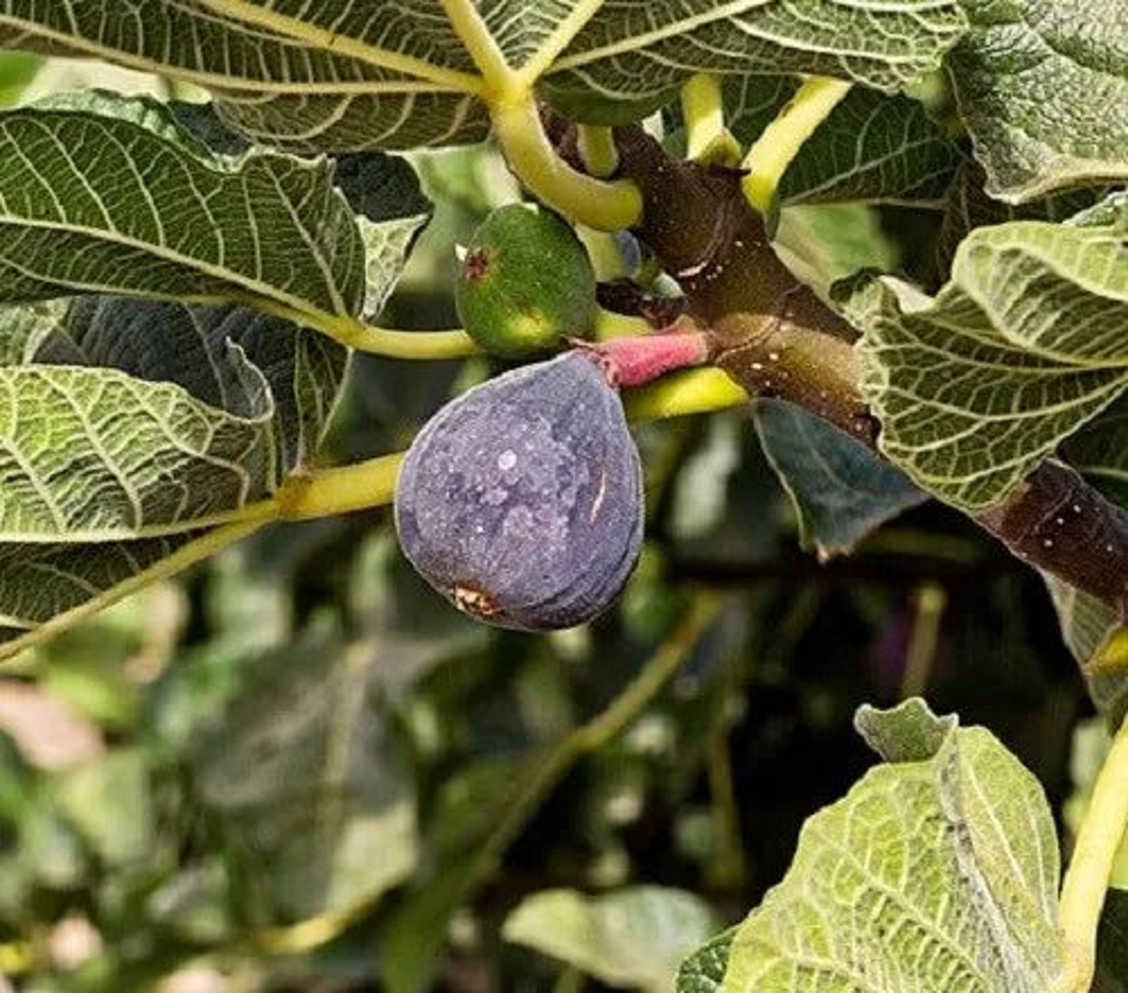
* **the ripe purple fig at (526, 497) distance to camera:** 24 inches
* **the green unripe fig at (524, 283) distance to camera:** 25 inches
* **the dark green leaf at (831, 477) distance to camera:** 34 inches
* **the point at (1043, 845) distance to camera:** 25 inches
